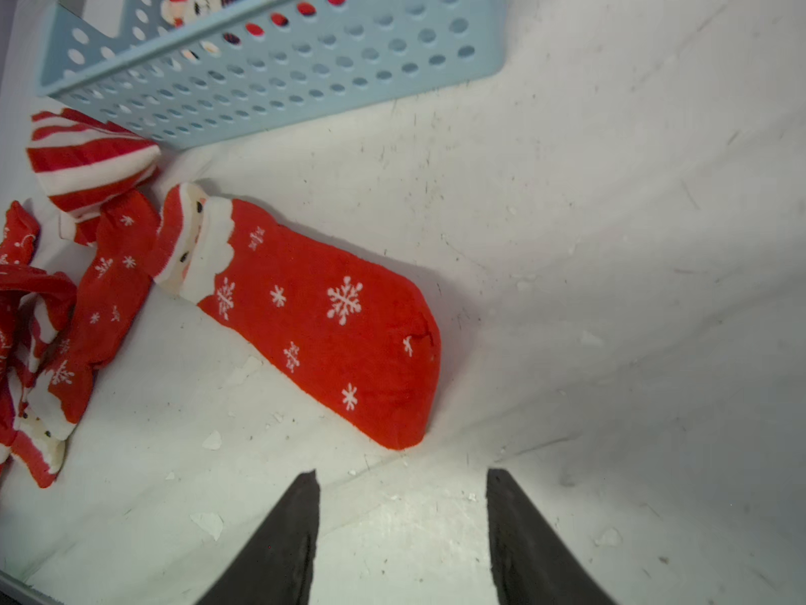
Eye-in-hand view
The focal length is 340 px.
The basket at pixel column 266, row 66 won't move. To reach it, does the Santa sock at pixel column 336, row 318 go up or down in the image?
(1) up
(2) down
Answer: 1
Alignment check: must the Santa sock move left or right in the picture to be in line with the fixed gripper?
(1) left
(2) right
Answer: 2
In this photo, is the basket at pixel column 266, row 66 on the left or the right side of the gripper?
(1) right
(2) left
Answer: 2
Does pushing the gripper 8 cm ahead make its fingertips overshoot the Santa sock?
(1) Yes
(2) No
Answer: 2
